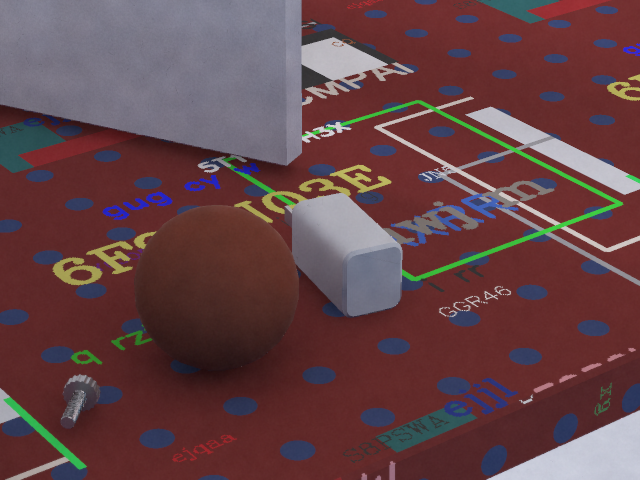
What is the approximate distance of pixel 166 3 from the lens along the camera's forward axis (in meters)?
0.78

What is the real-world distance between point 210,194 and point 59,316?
112 mm

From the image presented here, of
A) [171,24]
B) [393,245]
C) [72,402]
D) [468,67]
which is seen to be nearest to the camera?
[72,402]

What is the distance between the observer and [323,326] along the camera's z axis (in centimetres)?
68.0

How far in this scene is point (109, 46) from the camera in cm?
80.2

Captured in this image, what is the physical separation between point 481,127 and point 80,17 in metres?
0.18

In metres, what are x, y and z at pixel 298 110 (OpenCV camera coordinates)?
(-0.009, -0.054, 0.785)

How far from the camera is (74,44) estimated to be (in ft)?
2.66

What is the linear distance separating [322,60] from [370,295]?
24.6 cm

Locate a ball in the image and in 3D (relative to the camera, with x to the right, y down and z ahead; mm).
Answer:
(216,287), at (-34, 16, 619)

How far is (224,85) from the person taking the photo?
783 mm

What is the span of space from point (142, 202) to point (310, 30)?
20.4 centimetres

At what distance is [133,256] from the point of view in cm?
72.7

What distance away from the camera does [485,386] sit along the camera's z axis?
0.64m

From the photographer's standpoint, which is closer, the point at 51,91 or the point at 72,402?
the point at 72,402

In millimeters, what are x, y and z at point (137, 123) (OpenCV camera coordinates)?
(-79, -50, 812)

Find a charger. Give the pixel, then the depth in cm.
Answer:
(346, 254), 67.2 cm

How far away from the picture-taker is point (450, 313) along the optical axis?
0.69 metres
